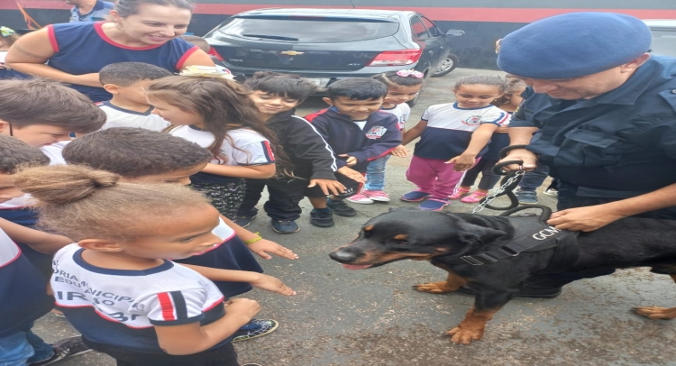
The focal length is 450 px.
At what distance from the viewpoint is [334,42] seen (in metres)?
6.60

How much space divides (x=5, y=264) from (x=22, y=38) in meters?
1.90

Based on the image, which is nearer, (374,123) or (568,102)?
(568,102)

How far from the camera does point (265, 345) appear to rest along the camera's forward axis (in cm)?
226

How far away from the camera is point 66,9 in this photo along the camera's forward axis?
1316 cm

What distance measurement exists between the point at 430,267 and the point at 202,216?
81.5 inches

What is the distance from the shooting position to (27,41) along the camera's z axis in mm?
2795

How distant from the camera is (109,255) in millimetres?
1361

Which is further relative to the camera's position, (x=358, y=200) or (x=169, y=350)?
(x=358, y=200)

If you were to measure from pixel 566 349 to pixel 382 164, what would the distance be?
87.8 inches

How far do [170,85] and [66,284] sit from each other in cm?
121

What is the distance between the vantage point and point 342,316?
2510mm

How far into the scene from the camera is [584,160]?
2119 millimetres

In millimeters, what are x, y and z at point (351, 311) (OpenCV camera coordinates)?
(80, 738, 2557)

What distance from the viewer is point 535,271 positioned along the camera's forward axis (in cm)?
218

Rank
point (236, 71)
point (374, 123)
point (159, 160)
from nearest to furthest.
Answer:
point (159, 160)
point (374, 123)
point (236, 71)

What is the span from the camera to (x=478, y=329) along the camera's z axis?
7.54ft

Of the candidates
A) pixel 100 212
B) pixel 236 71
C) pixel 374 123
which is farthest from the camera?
pixel 236 71

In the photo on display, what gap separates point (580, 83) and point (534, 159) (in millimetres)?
621

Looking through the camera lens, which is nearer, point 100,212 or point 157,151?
point 100,212

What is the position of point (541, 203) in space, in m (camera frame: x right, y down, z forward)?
(1.94, 0.19, 4.26)

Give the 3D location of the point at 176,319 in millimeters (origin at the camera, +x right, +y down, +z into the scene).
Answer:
(-469, 396, 1290)

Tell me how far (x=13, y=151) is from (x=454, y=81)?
10.5m
